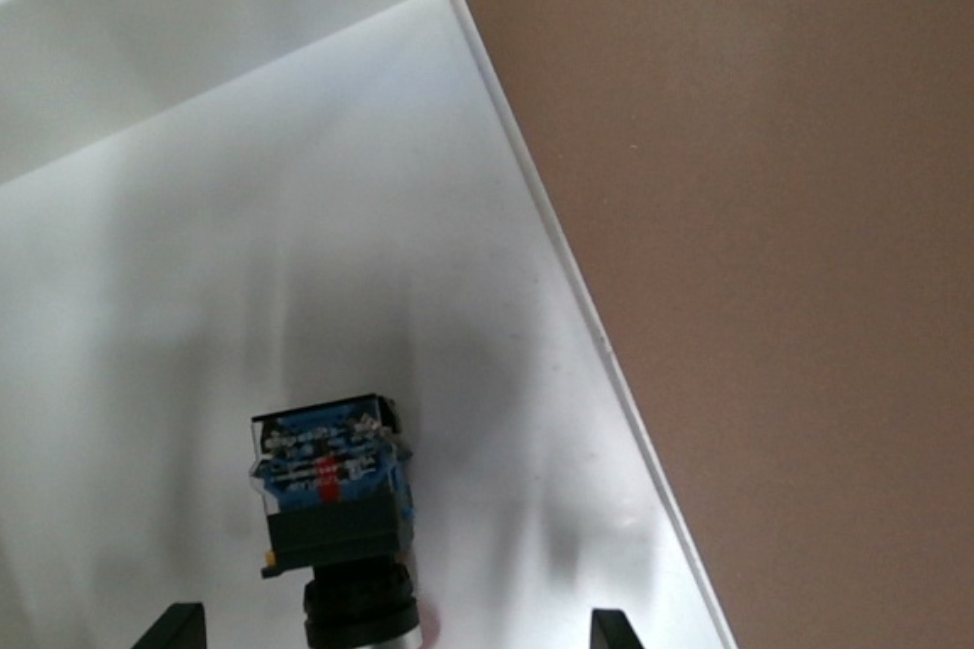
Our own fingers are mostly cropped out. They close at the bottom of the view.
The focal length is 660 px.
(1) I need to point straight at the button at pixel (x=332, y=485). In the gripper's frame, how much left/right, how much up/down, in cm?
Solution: 1.8 cm to the left / 3.4 cm up
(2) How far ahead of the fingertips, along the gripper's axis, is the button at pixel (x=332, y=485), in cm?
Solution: About 0.6 cm
